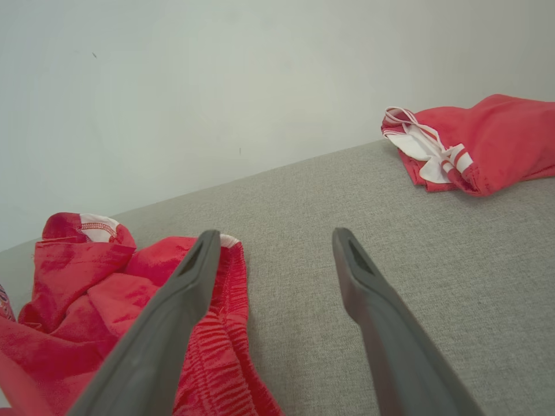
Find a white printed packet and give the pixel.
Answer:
I can't tell, because I don't see any white printed packet.
At what distance from the camera does point [26, 322] appear?
Answer:
It's 21.7cm away.
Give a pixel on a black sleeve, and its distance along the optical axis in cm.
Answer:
I can't spot any black sleeve.
camera to point [479, 48] distance pls
Answer:
It's roughly 51.1cm from the lens.
